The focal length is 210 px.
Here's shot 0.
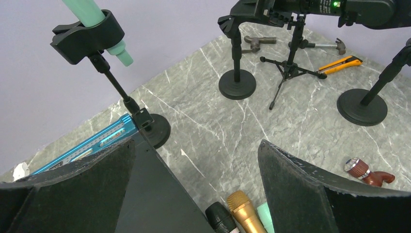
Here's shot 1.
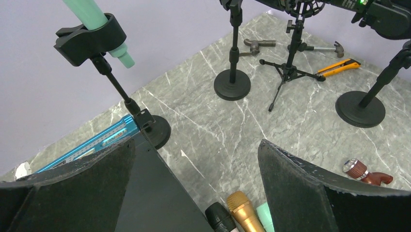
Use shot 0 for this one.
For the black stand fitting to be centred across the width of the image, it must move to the right.
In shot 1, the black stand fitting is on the left.
